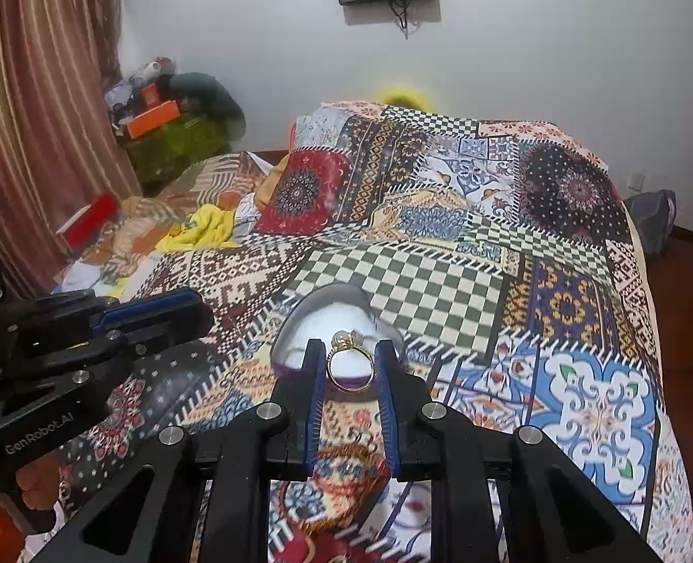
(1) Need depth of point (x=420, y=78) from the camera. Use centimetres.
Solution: 115.4 cm
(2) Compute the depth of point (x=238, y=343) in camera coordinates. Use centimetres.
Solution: 29.6 cm
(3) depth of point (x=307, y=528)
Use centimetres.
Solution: 14.8 cm
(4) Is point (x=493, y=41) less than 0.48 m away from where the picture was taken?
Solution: No
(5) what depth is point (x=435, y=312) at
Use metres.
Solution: 0.284 m
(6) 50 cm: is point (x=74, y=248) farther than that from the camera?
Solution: Yes
